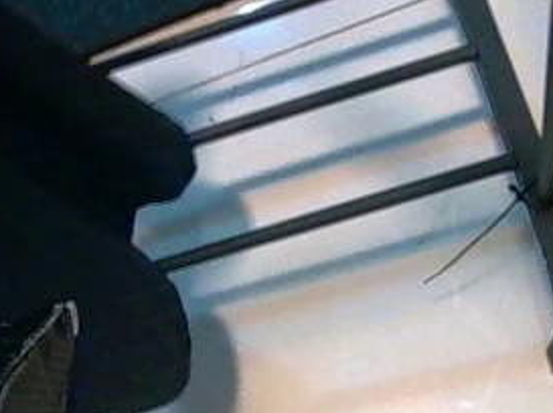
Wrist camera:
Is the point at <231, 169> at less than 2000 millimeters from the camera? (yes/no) yes
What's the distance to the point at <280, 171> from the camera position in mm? 808 millimeters
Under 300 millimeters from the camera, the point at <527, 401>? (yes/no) no
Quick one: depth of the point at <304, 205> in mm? 791 millimeters
